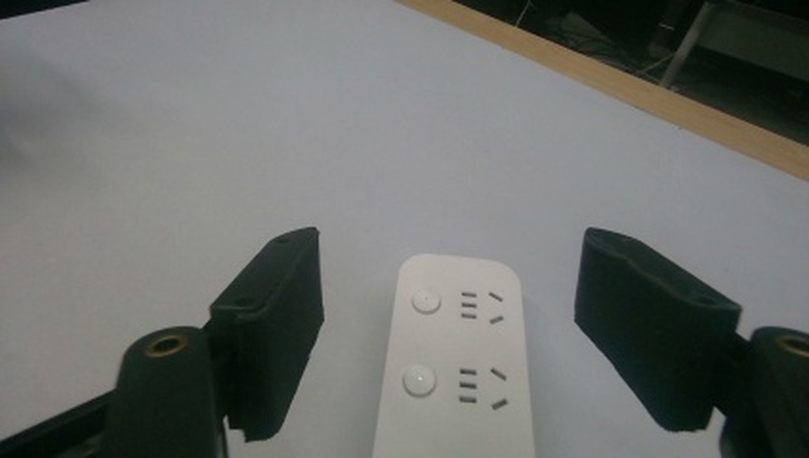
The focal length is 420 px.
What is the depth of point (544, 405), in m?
0.21
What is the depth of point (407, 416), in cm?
17.5
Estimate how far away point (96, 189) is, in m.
0.29
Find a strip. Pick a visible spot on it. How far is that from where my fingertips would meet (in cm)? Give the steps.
Where the fingertips would meet: at (436, 260), depth ≈ 11.2 cm
Strip: at (458, 352), depth ≈ 19.4 cm
Ahead = object depth - fingertip depth = 19.4 - 11.2 = 8.2 cm
Right of the fingertips ≈ 1.7 cm
Down from the fingertips ≈ 4.9 cm
Distance = √(ahead² + right² + down²) = √(8.2² + 1.7² + 4.9²) = 9.7 cm
